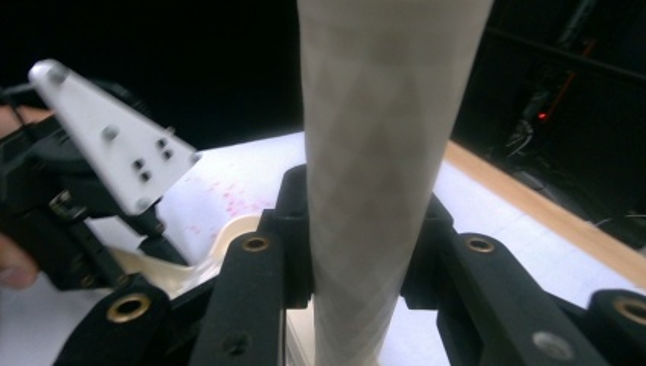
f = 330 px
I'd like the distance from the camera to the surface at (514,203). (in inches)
17.6
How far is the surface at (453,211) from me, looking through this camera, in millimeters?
388
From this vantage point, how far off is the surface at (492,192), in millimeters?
431
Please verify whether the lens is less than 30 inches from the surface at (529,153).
No.
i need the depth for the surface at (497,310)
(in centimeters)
5.5
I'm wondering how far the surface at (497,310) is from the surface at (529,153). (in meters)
2.029
